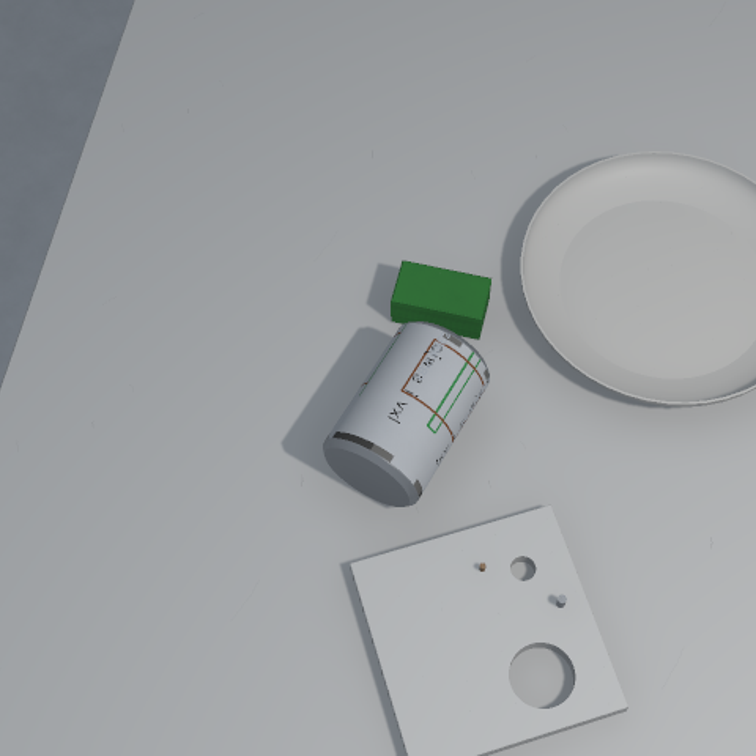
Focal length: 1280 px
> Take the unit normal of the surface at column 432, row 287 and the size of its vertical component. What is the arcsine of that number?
Around 90°.
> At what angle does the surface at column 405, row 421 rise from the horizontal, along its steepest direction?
Around 16°.
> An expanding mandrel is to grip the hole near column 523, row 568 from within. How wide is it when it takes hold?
Around 0.7 inches.
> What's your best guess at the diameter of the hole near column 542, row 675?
Around 1.7 inches.
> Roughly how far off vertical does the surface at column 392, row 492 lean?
Around 0°.
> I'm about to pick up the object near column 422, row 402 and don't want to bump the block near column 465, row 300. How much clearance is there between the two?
Around 1.0 inches.
